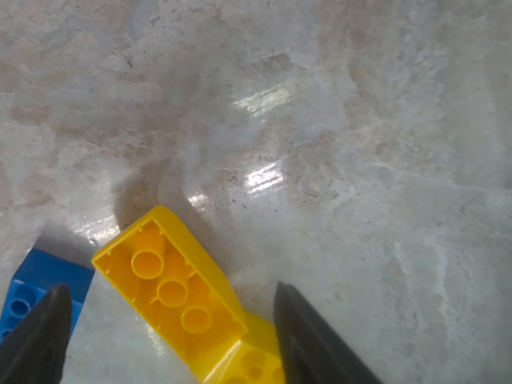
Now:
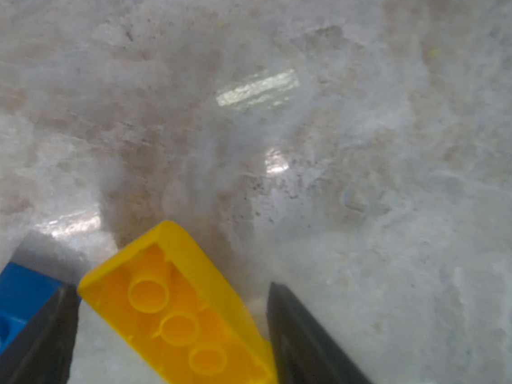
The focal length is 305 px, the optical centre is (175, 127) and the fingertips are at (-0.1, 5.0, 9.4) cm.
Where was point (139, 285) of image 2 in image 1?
[140, 256]
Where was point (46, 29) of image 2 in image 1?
[67, 60]
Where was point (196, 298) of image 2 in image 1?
[185, 265]
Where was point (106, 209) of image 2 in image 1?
[112, 201]
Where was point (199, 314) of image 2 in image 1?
[188, 279]
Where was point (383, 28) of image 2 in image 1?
[319, 55]
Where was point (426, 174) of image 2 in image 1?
[363, 165]
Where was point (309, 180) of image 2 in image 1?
[273, 172]
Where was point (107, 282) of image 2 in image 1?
[114, 255]
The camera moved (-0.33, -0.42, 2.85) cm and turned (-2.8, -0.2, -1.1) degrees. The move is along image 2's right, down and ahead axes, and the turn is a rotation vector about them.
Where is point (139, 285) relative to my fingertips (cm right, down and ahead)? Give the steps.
Same point in image 1: (140, 256)
Lens distortion: small
With the camera's turn undone = (140, 256) rotated by (2.8, 0.2, 1.1) degrees = (139, 238)
Parallax in y = 238 - 285 = -47 px
Pixels from centre = 238 - 127 = 111 px
Depth = (focal length * move down - pixels from centre * move ahead) / parallax = (305 * (-0.42) - 111 * 2.85) / (-47) = (-128.1 - 316.35) / (-47) = -444.45 / (-47) = 9.5 cm
Right of the camera ~ -1.1 cm
Down from the camera ~ 4.6 cm
Offset = (right, down, depth) - fingertips = (-1.1, 4.6, 9.5) - (-0.1, 5.0, 9.4) = (-1.0, -0.4, 0.1) cm
Between the fingers? yes
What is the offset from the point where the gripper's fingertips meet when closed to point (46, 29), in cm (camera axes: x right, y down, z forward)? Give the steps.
Same point in image 1: (67, 60)
Lens distortion: small
With the camera's turn undone = (67, 60) rotated by (2.8, 0.2, 1.1) degrees = (68, 42)
Parallax in x = 68 - 46 = 22 px
Pixels from centre = 68 - 175 = -107 px
Depth = (focal length * move right - pixels from centre * move ahead) / parallax = (305 * (-0.33) - (-107) * 2.85) / 22 = (-100.65 - (-304.95)) / 22 = 204.3 / 22 = 9.3 cm
Right of the camera ~ -3.9 cm
Down from the camera ~ -2.8 cm
Offset = (right, down, depth) - fingertips = (-3.9, -2.8, 9.3) - (-0.1, 5.0, 9.4) = (-3.8, -7.8, -0.1) cm
Between the fingers? no
